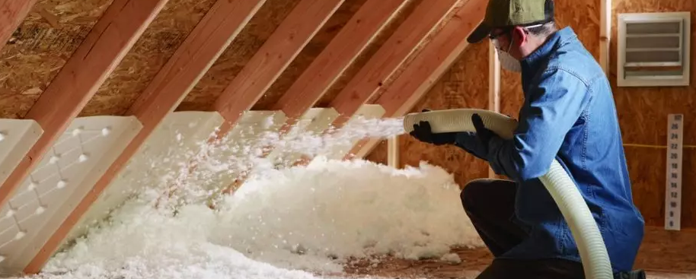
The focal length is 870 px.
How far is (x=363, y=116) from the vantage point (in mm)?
5268

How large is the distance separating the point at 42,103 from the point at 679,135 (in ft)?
12.4

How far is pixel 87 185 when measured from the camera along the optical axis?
11.0ft

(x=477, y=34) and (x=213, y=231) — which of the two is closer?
(x=477, y=34)

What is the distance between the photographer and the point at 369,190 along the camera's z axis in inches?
197

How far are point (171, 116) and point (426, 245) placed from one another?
59.6 inches

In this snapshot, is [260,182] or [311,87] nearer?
[311,87]

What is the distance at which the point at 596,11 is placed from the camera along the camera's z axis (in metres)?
5.17

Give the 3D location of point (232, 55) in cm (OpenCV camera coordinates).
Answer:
(-46, -33, 346)

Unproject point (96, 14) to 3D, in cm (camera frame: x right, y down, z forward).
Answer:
(-73, -36, 252)

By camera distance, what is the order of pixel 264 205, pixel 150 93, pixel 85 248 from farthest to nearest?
pixel 264 205, pixel 85 248, pixel 150 93

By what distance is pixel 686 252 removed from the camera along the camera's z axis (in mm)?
4394

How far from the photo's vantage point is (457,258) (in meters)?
4.19

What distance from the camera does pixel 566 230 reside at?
203 cm

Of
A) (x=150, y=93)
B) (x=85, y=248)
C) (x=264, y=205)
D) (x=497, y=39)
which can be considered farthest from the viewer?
(x=264, y=205)

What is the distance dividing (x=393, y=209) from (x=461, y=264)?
0.84 meters

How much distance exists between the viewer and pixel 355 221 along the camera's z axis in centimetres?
467

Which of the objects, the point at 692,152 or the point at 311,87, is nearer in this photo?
the point at 311,87

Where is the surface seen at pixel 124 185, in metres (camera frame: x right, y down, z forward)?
(-0.99, 0.20, 3.86)

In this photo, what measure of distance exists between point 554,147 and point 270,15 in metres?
1.75

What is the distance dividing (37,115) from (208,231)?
1626 mm

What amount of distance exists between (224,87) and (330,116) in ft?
4.02

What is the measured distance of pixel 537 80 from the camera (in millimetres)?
2026
